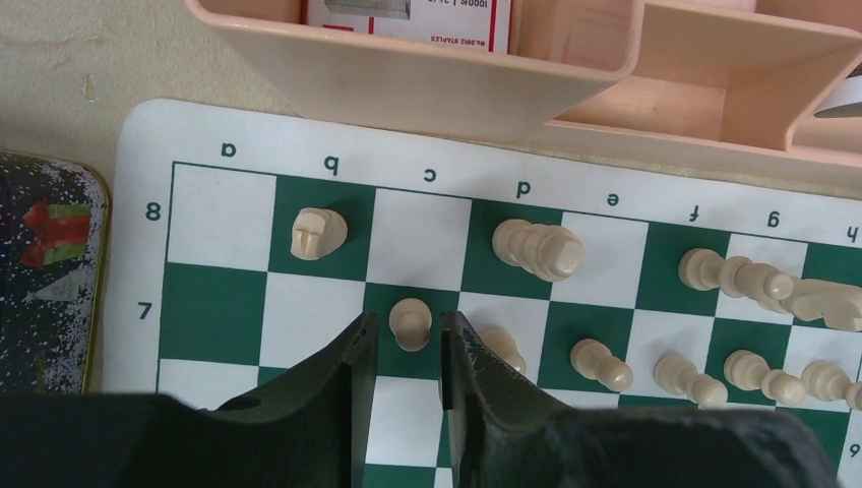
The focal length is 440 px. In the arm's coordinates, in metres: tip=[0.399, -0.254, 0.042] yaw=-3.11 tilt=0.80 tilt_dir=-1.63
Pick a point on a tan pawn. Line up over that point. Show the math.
Tan pawn: pixel (413, 324)
Spot straight below the gripper: (412, 313)
Offset right in the image ≈ 0.000 m
Offset up in the image ≈ -0.004 m
Image right, in the arm's axes = (cos(yaw), sin(yaw)) = (cos(-3.11), sin(-3.11)) = (-1.000, -0.032)
Image up, in the arm's axes = (-sin(yaw), cos(yaw)) = (0.032, -1.000)
Move = offset right * image right + offset up * image up = 0.000 * (-1.000, -0.032) + (-0.004) * (0.032, -1.000) = (0.000, 0.004) m
Target = tip + move = (0.399, -0.254) + (0.000, 0.004) = (0.399, -0.250) m
Length of the move = sqrt(0.000^2 + 0.004^2) = 0.004 m
Lined up before moving (within 0.02 m)? 0.004 < 0.02, so yes
